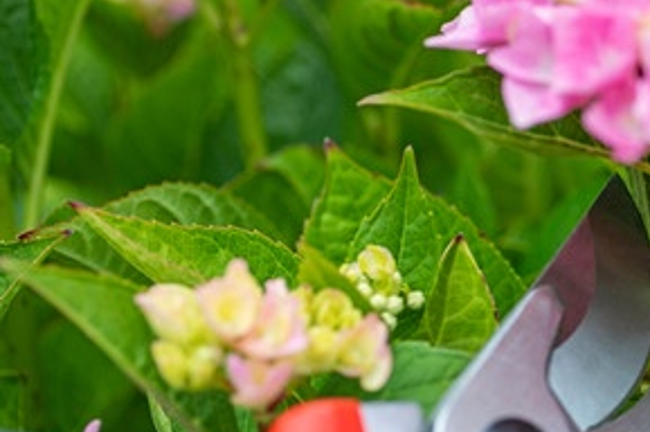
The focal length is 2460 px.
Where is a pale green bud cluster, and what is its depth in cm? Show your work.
Location: (262, 336)
Edge pixels: (151, 327), (390, 349)
Span in pixels = √((390 - 151)² + (349 - 327)²) = 240 px
Physical span ≈ 4.1 cm
Depth = focal length × physical span / span in pixels = 2460 × 4.1 / 240 = 42.0 cm
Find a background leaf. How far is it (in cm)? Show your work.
Location: (489, 113)
Edge pixels: (363, 100), (608, 151)
Span in pixels = √((608 - 363)² + (151 - 100)²) = 250 px
Physical span ≈ 4.7 cm
Depth = focal length × physical span / span in pixels = 2460 × 4.7 / 250 = 46.2 cm
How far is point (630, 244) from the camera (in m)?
0.47
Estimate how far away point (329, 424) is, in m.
0.40
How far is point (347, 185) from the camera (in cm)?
55.1
